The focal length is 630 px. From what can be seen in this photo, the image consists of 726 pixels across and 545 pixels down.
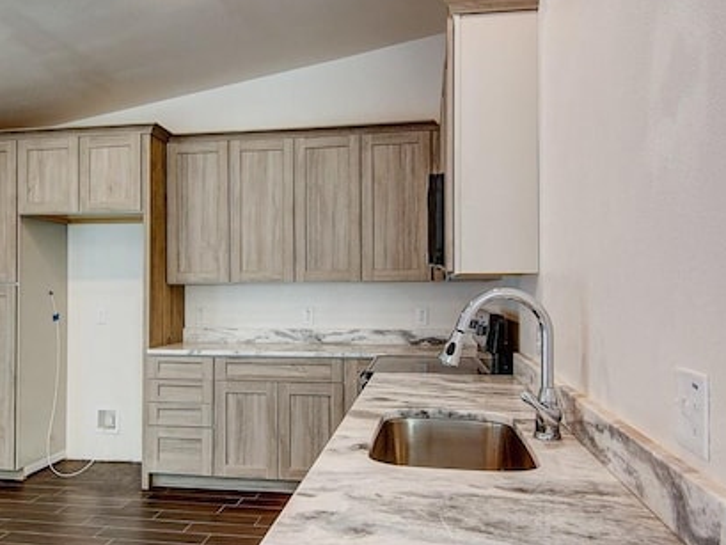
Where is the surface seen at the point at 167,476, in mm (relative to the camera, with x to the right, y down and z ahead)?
(-1269, 1322, 3991)

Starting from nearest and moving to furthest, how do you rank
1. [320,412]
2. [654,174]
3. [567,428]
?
[654,174]
[567,428]
[320,412]

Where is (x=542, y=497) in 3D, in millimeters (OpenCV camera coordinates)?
(301, 383, 1101)

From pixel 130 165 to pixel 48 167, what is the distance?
56cm

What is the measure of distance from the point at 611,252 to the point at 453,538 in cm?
73

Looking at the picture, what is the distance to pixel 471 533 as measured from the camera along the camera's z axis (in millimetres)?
933

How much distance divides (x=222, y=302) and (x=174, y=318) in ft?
1.18

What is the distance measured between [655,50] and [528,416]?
102 cm

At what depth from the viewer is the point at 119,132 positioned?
13.0 feet

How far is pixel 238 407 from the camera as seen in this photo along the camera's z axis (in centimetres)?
392

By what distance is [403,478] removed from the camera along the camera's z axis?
1.19m

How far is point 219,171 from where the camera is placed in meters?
4.20

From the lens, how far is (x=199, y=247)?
4.20 m

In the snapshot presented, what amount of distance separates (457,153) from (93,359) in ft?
11.2

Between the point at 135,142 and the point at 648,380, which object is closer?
the point at 648,380

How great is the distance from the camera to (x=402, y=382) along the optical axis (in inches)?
93.3

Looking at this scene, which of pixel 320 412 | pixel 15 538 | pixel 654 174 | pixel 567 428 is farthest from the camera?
pixel 320 412

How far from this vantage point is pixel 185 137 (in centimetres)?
422

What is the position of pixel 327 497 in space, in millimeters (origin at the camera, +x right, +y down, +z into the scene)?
(-62, 381, 1065)

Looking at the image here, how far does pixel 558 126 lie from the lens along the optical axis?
1879 millimetres

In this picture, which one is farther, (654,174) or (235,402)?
(235,402)

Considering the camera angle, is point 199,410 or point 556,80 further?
point 199,410

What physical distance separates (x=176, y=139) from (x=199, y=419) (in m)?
1.88
